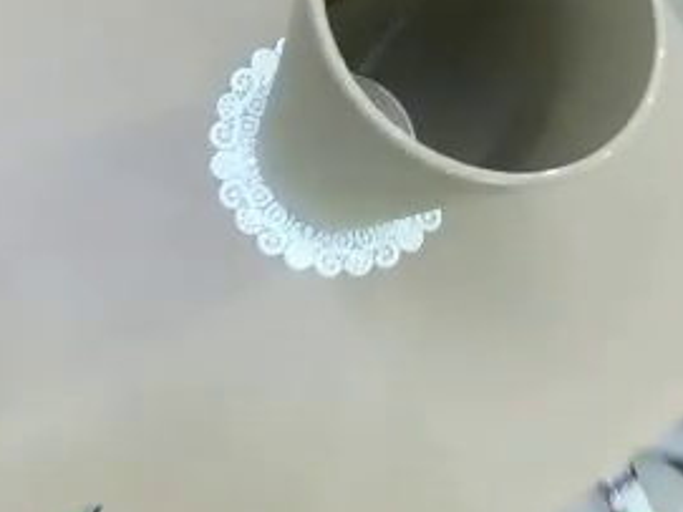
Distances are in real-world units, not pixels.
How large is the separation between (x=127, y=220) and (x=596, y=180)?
197mm

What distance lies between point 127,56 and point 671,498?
4.126ft

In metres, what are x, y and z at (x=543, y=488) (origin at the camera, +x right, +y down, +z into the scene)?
(0.085, 0.096, 0.364)

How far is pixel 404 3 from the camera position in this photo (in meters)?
0.291

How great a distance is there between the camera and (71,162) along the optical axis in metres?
0.330

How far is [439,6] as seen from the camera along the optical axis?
28.9 cm

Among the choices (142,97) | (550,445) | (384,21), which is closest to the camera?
(384,21)

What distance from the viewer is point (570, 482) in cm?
36.7

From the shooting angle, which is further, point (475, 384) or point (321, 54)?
point (475, 384)

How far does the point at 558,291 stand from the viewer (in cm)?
37.1

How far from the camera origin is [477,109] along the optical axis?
315mm

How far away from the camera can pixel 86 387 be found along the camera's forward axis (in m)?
0.324

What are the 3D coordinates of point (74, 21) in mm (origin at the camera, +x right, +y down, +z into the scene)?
(-104, -92, 335)

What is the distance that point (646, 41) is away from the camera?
0.210 meters

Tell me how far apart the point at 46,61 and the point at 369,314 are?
160 mm

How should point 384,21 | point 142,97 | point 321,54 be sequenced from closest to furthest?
point 321,54, point 384,21, point 142,97

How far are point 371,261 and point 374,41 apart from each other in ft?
0.280

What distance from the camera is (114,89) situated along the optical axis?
336 mm

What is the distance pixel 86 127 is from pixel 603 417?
0.798 ft

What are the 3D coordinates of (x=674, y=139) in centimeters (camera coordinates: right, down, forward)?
(15.2, -5.3, 39.2)

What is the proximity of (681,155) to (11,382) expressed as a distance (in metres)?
0.302

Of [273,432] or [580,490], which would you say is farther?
[580,490]
